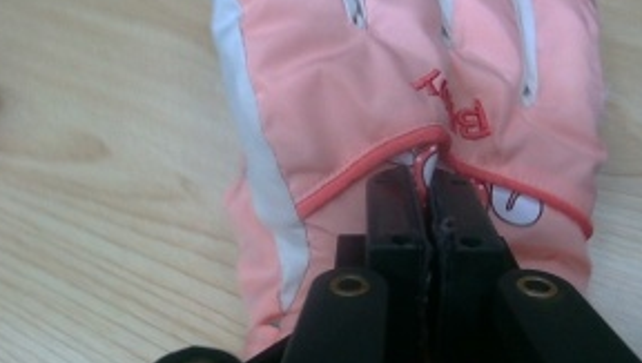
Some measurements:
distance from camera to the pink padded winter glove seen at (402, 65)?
Roughly 12.0 centimeters.
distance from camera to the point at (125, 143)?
Roughly 16.6 centimeters.
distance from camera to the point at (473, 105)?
Roughly 12.3 centimeters.
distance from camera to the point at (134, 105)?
Roughly 17.3 centimeters.
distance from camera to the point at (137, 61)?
Roughly 18.2 centimeters.
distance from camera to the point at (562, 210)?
Roughly 10.6 centimeters.
